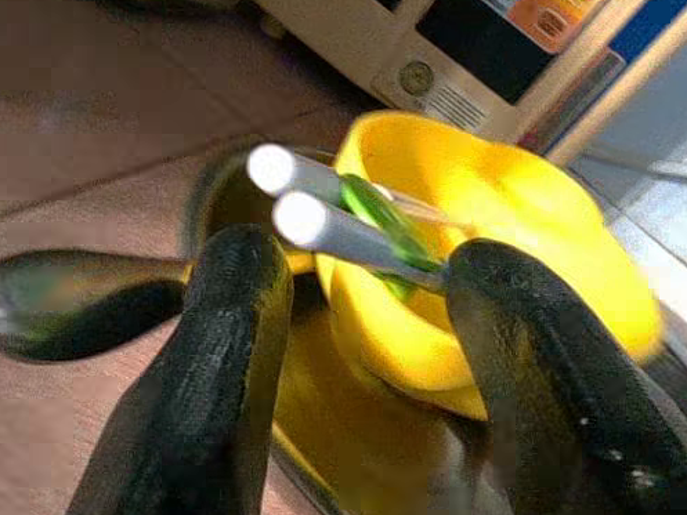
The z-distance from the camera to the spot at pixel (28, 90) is 0.173 metres.
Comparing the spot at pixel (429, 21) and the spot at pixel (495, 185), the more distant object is the spot at pixel (429, 21).
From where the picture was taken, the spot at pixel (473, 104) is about 0.304 metres away.
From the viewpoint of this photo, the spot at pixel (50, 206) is 0.145 metres away.
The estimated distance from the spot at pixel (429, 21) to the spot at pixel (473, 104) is 0.050 metres.
